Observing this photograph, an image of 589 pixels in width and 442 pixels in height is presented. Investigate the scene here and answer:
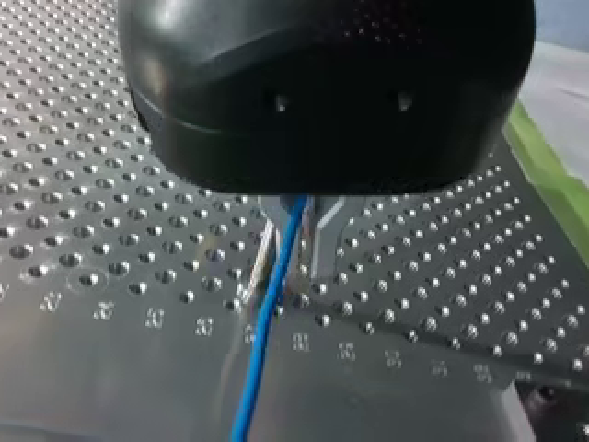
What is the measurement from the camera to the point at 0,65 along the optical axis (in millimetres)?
355

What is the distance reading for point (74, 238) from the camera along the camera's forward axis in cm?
24.2

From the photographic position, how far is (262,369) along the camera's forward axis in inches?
8.18

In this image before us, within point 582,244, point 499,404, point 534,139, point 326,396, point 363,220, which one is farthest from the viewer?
point 534,139

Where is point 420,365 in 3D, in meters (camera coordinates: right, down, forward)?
(0.053, 0.061, 0.236)

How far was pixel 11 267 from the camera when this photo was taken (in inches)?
8.65

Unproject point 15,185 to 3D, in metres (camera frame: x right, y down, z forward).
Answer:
(-0.133, -0.017, 0.261)

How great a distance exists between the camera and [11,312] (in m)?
0.202

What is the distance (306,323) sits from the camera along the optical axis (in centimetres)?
23.8

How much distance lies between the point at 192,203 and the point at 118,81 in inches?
5.45

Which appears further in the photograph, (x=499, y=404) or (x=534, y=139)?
(x=534, y=139)

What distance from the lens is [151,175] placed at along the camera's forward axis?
29.6cm

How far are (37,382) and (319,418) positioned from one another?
0.098m

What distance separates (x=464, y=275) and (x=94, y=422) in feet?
0.646

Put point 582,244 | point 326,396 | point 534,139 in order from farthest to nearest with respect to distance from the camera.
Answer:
point 534,139
point 582,244
point 326,396

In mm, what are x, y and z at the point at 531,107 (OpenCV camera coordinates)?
(222, -106, 546)

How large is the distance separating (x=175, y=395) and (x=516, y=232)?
23.7 cm

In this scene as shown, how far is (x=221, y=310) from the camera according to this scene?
0.231 meters

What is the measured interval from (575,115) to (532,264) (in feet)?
1.057

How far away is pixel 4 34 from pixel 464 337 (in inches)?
14.18

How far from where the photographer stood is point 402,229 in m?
0.316

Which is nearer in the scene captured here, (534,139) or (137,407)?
(137,407)

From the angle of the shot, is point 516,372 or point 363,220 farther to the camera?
point 363,220
